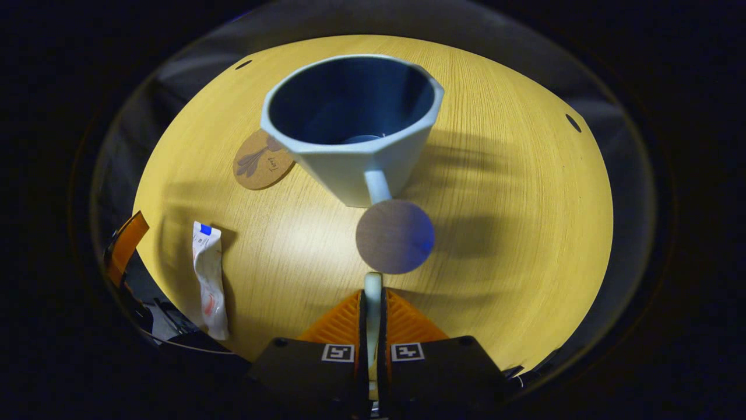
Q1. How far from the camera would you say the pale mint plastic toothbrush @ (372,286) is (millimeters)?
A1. Depth: 118 mm.

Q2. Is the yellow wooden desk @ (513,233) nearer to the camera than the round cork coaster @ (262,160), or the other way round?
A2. The yellow wooden desk is closer.

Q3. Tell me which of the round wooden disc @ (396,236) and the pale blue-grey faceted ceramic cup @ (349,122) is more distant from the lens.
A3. It's the pale blue-grey faceted ceramic cup.

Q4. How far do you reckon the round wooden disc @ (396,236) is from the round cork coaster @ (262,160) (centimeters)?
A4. Looks like 16.4 cm.

